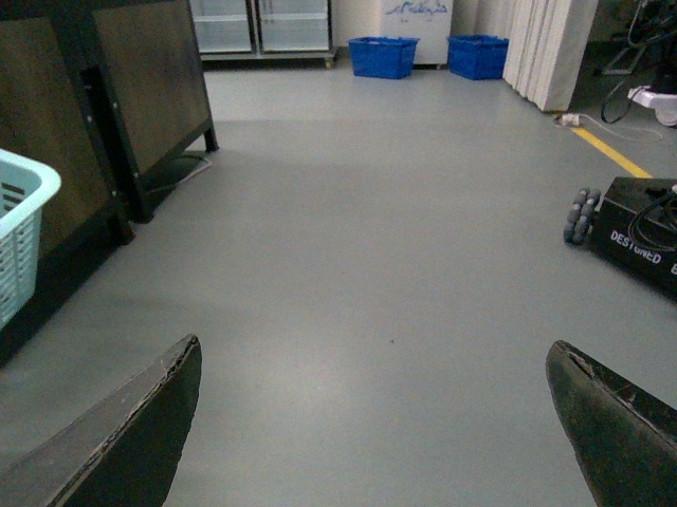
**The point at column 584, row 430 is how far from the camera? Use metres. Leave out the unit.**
0.085

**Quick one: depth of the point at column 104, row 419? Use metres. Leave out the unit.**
0.070

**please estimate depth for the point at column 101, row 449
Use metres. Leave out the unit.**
0.064

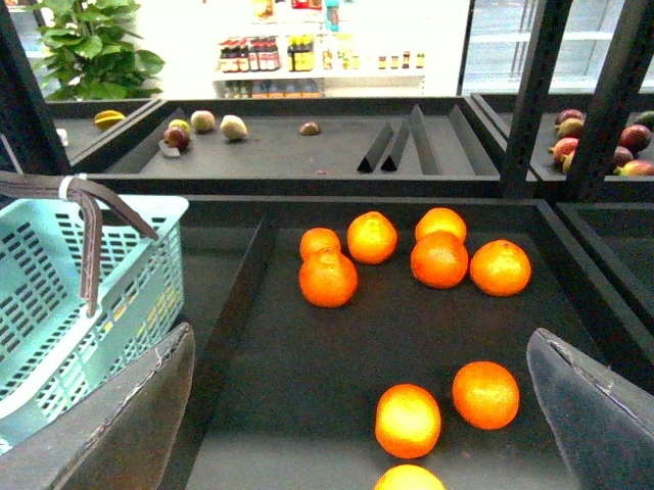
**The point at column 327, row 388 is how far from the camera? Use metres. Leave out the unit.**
0.569

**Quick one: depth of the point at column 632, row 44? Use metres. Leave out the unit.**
0.657

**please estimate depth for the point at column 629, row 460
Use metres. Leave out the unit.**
0.071

